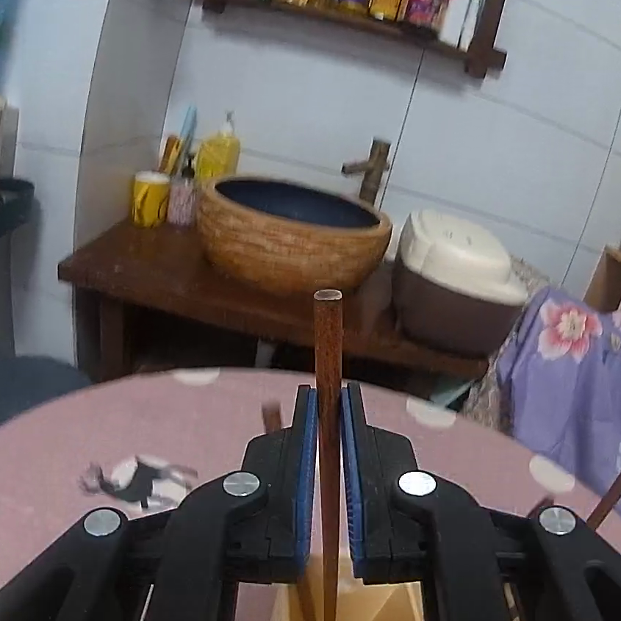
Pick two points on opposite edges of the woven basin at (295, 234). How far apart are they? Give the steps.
Real size ≈ 35.2 cm
Opposite edges: (195, 216), (379, 262)
Size in the image = sqrt((379 - 195)^2 + (262 - 216)^2) = 190 px
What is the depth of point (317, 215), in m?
1.008
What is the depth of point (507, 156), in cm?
109.4
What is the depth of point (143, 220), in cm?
97.2
